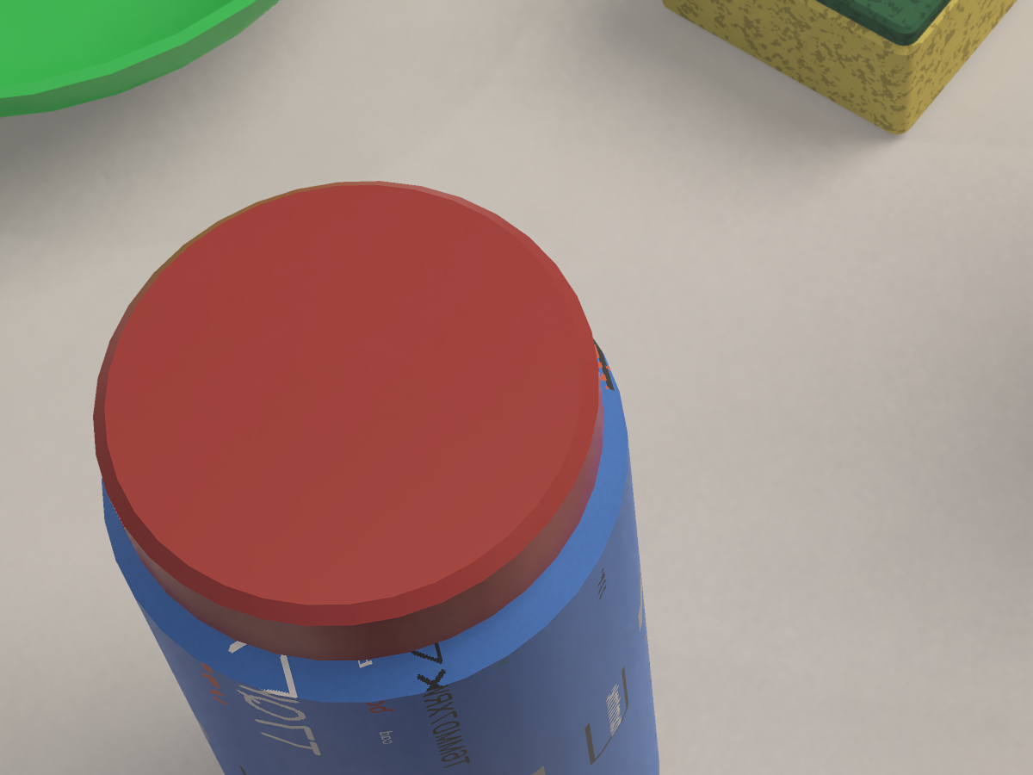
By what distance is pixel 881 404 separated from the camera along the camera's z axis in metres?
0.500

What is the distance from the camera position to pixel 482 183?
1.752 ft

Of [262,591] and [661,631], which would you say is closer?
[262,591]

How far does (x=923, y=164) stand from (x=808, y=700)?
12.2 cm

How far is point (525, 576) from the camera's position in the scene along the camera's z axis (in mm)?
330

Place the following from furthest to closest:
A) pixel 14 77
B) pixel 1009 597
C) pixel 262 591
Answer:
pixel 14 77 > pixel 1009 597 > pixel 262 591

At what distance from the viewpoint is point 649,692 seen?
1.369 feet

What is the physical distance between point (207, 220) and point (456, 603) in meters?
0.228

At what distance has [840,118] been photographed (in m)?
0.534

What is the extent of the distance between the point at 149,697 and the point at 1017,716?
16.2 cm

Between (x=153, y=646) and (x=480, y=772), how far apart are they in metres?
0.139

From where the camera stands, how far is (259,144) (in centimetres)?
54.4

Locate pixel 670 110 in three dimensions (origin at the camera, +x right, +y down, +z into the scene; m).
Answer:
(0.033, -0.059, 0.539)

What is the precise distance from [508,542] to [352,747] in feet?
0.148

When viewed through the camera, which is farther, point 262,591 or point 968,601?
point 968,601

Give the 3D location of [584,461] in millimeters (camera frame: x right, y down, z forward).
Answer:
(9, 10, 330)

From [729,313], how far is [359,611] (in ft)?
0.681

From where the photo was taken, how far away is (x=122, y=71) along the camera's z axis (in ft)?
1.637

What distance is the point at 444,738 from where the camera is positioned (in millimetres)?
350

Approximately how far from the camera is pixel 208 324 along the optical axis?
34.2cm

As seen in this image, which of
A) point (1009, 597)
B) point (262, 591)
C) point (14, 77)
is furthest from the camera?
point (14, 77)

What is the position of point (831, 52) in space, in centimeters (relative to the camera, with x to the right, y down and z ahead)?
(6.4, -6.9, 52.0)
